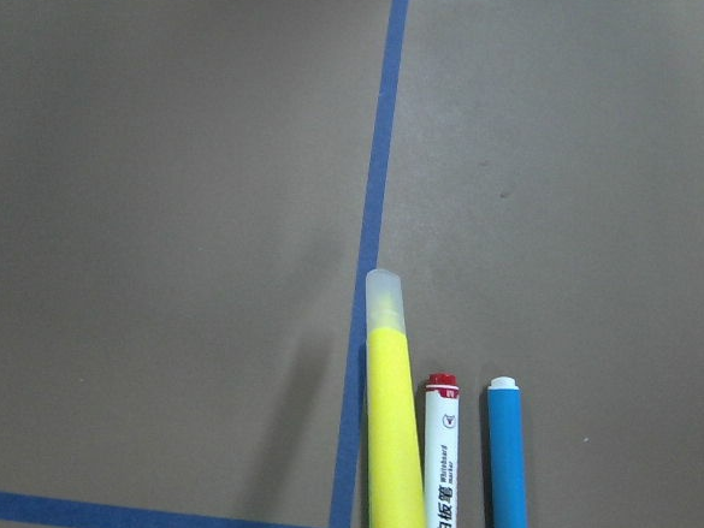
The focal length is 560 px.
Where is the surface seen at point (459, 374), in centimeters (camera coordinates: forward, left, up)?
(28.1, -5.4, -5.6)

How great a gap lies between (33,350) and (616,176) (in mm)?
328

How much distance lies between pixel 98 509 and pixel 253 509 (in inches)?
2.46

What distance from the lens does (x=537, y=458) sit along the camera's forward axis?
0.911 ft

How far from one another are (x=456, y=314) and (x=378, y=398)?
0.113 m

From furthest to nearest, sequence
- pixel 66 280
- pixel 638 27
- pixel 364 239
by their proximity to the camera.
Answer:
pixel 638 27, pixel 364 239, pixel 66 280

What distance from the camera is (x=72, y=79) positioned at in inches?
10.86

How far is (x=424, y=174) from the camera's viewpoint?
309 mm

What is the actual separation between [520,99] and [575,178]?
0.059m

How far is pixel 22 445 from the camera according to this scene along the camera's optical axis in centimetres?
22.6

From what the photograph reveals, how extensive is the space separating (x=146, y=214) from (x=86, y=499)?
4.96 inches

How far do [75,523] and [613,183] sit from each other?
0.332 m

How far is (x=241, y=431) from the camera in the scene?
0.248 metres

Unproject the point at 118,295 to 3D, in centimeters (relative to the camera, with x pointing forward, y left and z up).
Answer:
(25.2, 10.5, -1.4)

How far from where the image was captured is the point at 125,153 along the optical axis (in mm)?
272

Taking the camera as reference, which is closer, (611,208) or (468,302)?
(468,302)

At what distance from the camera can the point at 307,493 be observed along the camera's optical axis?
9.73 inches

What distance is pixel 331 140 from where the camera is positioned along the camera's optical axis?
0.301 m

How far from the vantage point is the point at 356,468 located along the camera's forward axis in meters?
0.255

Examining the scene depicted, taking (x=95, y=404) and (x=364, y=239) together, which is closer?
(x=95, y=404)

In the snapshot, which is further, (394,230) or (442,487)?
(394,230)

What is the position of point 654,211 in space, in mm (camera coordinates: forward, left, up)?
(341, -186, 33)

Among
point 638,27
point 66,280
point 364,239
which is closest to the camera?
point 66,280
